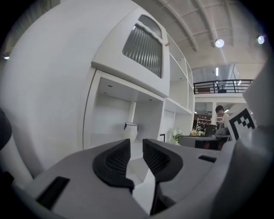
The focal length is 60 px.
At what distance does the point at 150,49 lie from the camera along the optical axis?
0.207 meters

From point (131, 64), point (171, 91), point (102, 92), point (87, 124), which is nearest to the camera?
point (87, 124)

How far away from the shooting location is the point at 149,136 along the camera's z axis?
0.305 meters

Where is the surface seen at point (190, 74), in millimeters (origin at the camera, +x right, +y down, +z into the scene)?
(779, -491, 708)

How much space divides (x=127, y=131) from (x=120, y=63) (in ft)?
0.932

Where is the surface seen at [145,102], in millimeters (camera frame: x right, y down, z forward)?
(50, -36, 374)

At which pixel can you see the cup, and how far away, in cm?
(131, 130), 30.6 cm

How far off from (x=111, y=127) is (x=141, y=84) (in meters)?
0.321

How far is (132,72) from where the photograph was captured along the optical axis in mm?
161

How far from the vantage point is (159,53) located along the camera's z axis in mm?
239

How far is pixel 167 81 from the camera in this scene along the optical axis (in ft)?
0.850

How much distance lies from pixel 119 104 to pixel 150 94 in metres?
0.244

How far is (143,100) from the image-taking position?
1.073 feet

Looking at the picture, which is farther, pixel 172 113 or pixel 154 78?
pixel 172 113

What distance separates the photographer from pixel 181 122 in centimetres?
75.0

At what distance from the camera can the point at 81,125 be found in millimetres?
120

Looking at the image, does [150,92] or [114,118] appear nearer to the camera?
[150,92]

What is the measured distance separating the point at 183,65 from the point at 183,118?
0.644 meters
